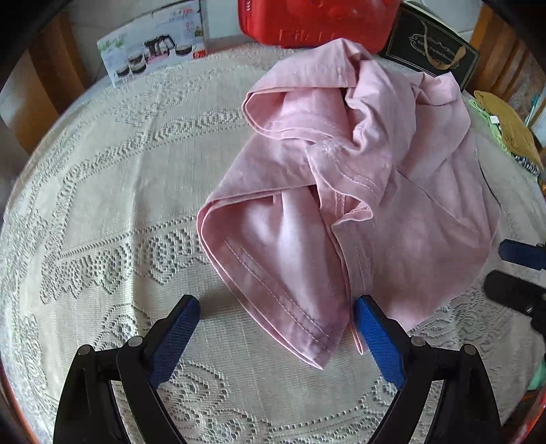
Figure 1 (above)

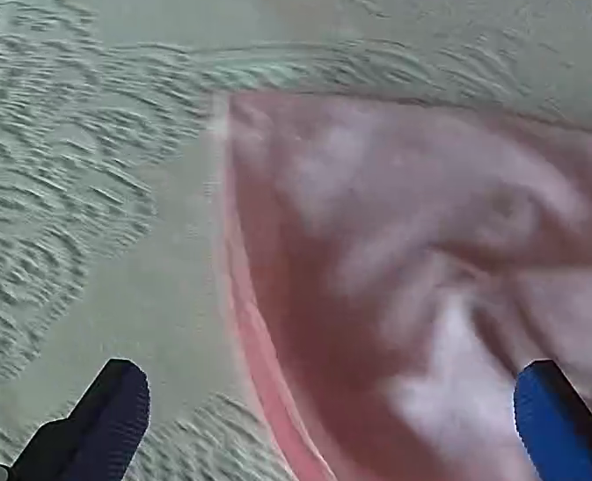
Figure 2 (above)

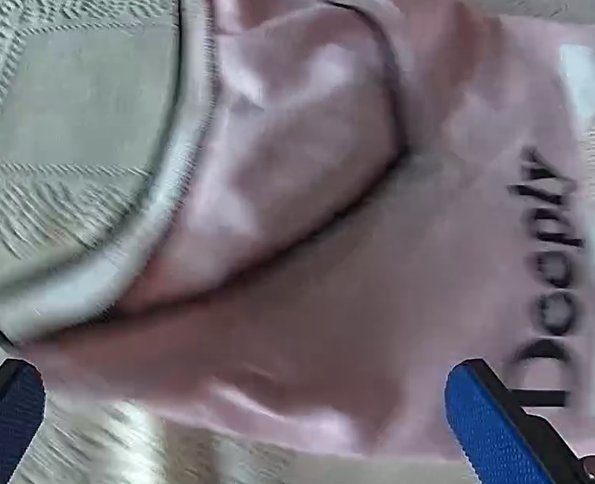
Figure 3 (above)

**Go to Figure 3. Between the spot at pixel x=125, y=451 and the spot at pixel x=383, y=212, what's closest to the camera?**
The spot at pixel x=125, y=451

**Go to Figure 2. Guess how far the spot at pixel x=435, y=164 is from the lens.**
203mm

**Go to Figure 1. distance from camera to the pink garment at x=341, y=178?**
114mm

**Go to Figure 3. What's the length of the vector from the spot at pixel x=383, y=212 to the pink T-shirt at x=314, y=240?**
38mm

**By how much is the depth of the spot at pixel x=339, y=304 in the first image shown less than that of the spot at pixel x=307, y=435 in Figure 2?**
41mm

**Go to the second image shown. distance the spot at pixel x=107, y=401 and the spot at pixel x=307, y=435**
80mm

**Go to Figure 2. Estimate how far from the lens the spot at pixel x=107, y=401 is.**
93mm

